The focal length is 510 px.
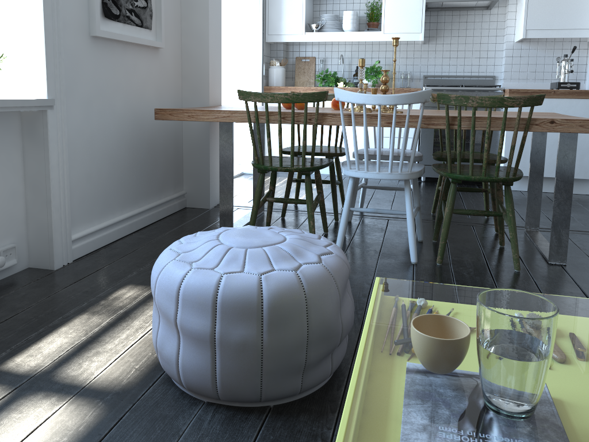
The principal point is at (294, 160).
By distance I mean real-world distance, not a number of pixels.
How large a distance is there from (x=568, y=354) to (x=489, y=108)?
7.19 meters

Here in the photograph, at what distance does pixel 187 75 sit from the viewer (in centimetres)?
346

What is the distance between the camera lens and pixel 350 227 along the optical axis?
10.2ft

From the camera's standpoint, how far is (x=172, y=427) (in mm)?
1230

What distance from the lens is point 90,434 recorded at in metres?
1.20

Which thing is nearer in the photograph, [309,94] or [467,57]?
[309,94]

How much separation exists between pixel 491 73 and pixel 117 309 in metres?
4.38

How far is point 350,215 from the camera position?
3.24m

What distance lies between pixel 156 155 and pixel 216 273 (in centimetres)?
202

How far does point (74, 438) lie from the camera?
46.8 inches

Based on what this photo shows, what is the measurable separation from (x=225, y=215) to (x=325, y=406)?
1.66m

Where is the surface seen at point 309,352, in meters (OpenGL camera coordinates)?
(0.04, -0.49, -1.29)

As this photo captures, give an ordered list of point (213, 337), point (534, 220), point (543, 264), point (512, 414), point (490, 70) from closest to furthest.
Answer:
point (512, 414), point (213, 337), point (543, 264), point (534, 220), point (490, 70)

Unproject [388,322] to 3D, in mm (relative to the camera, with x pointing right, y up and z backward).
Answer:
(1632, -2799, -8789)

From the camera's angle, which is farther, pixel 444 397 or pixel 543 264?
pixel 444 397

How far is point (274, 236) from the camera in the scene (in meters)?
1.54

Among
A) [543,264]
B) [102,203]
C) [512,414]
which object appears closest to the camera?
[512,414]

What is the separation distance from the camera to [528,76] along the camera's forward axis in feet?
16.0

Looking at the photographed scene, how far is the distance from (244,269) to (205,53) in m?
2.36

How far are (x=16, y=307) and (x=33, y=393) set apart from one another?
2.07 ft

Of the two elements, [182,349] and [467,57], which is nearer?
[182,349]

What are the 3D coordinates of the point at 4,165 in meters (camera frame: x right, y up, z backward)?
(-1.23, -0.02, -2.16)

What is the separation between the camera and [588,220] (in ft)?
11.1
